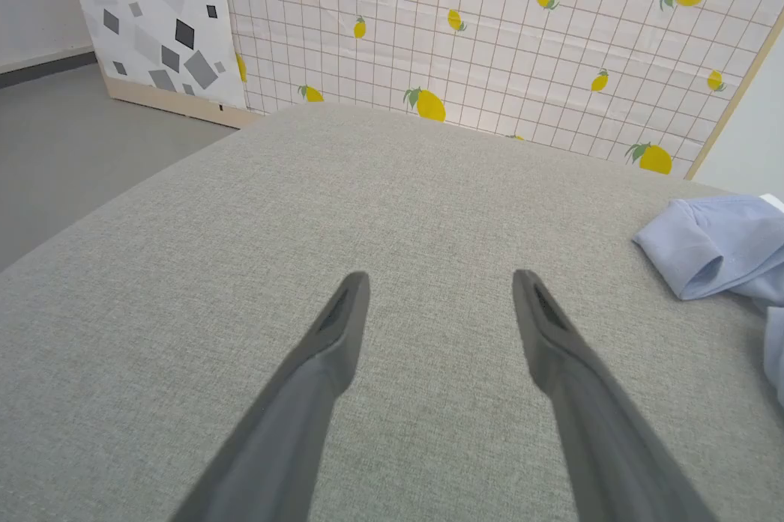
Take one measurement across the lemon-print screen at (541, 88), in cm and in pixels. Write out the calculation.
Real size ≈ 125.4 cm
Opposite edges: (244, 88), (737, 88)
Size in the image = 737 − 244 = 493 px
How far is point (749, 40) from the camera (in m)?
0.710
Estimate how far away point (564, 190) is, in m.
0.348
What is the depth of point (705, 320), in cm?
23.7
